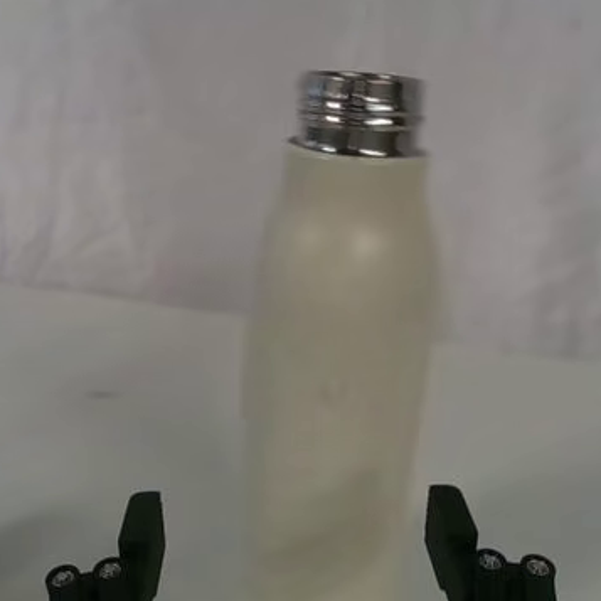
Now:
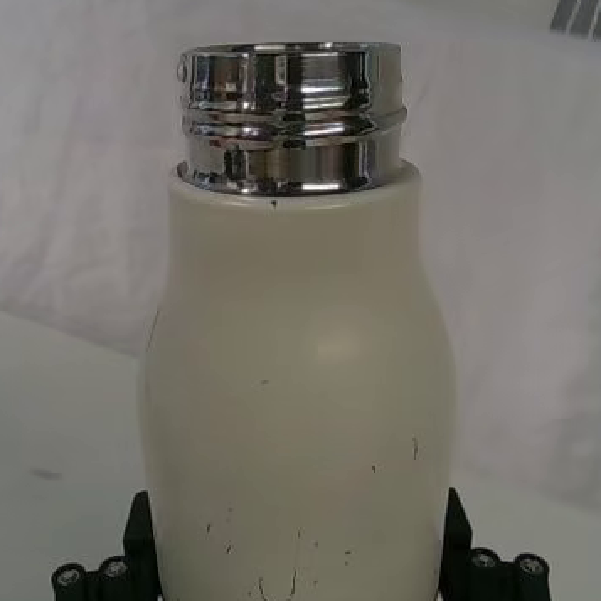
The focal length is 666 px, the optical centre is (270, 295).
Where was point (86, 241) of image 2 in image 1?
[88, 214]
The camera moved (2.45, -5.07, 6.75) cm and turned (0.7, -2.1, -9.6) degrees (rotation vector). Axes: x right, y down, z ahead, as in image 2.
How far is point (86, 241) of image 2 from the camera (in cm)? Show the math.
Same point in image 1: (88, 214)
Lens distortion: small
With the camera's turn undone = (88, 214) rotated by (-0.7, 2.1, 9.6) degrees = (129, 196)
Shift in y = 196 - 241 = -45 px
Pixels from centre = 196 - 295 = -99 px
Depth = (focal length * move down - pixels from centre * move ahead) / shift = (666 * (-5.07) - (-99) * 6.75) / (-45) = (-3376.62 - (-668.25)) / (-45) = -2708.37 / (-45) = 60.2 cm
